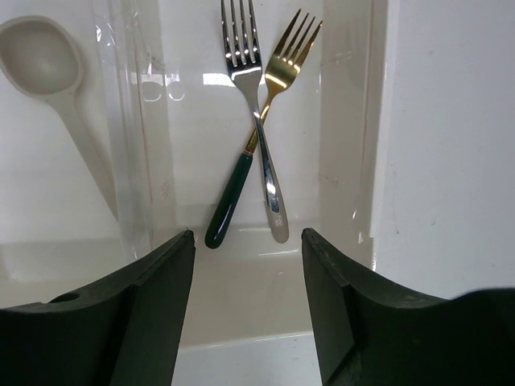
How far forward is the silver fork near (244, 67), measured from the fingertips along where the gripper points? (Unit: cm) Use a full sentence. Only counting the approach direction, the silver fork near (244, 67) is forward of the fingertip plane by 14.4 centimeters.
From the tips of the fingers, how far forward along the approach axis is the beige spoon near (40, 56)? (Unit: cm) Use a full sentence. Measured along the approach axis, the fingertips are short of the beige spoon near (40, 56) by 13.3 centimeters.
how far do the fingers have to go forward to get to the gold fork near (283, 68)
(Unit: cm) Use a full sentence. Depth-wise, along the approach, the gold fork near (283, 68) lies in front of the fingers by 14.5 centimeters.
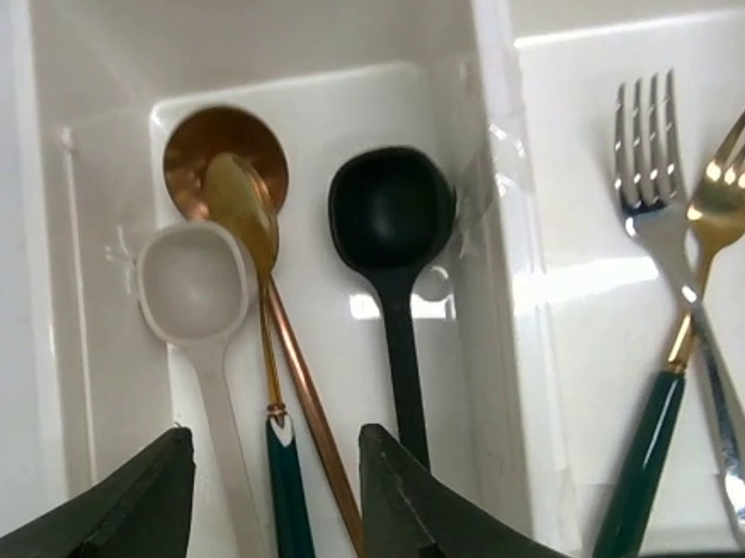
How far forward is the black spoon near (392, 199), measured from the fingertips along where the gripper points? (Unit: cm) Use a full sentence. Only counting the approach direction, the black spoon near (392, 199) is forward of the fingertip plane by 11.9 centimeters.
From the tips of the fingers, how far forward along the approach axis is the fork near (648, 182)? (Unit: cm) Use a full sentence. Measured along the approach axis, the fingertips are short of the fork near (648, 182) by 13.7 centimeters.
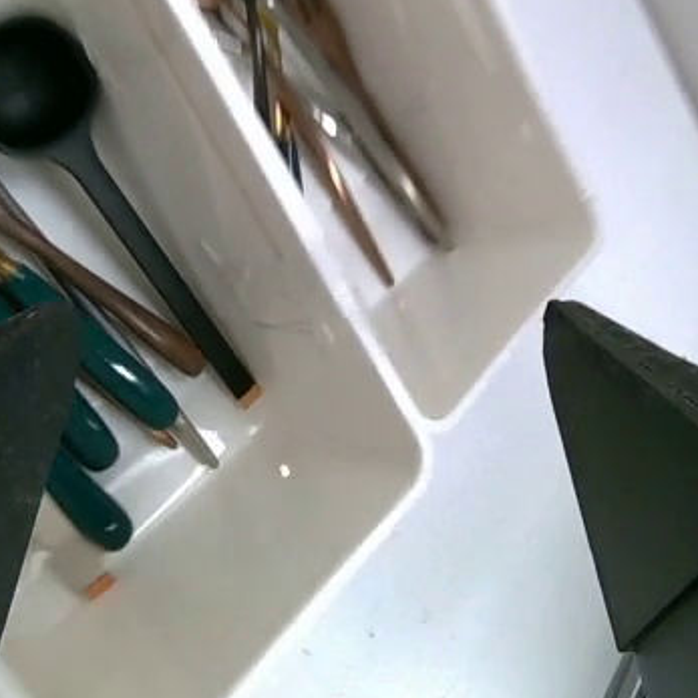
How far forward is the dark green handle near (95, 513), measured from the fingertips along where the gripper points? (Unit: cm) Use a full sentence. Only counting the approach direction, the dark green handle near (95, 513) is forward of the fingertip plane by 1.9 centimeters.
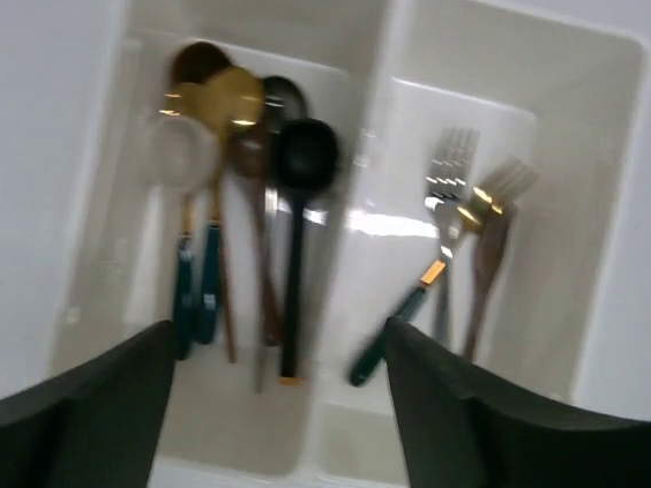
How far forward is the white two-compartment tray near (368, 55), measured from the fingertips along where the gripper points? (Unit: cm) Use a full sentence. Only counting the approach direction, the white two-compartment tray near (368, 55) is forward of the fingertip plane by 16.8 centimeters.
